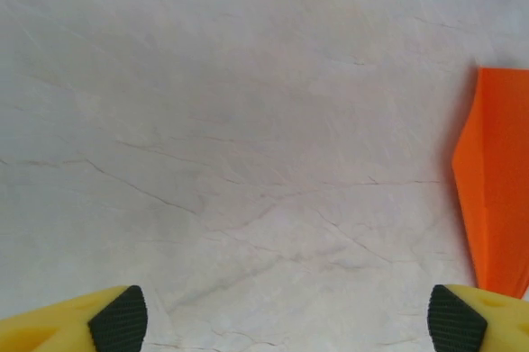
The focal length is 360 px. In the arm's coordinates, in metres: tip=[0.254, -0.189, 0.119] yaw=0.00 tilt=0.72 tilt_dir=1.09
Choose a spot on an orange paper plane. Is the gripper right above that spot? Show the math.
Orange paper plane: at (515, 153)
Spot straight below the gripper: (212, 267)
Error right in the image ≈ 0.200 m
Error up in the image ≈ 0.069 m
Image right, in the arm's axes = (cos(yaw), sin(yaw)) = (cos(0.00), sin(0.00)) = (1.000, 0.000)
Image up, in the arm's axes = (-sin(yaw), cos(yaw)) = (0.000, 1.000)
Move = error right × image right + error up × image up = 0.200 × (1.000, 0.000) + 0.069 × (0.000, 1.000) = (0.200, 0.069) m
Target = tip + move = (0.254, -0.189) + (0.200, 0.069) = (0.454, -0.120) m
Length of the move = √(0.200² + 0.069²) = 0.212 m
Lined up (within 0.02 m)? 0.212 ≥ 0.02, so no
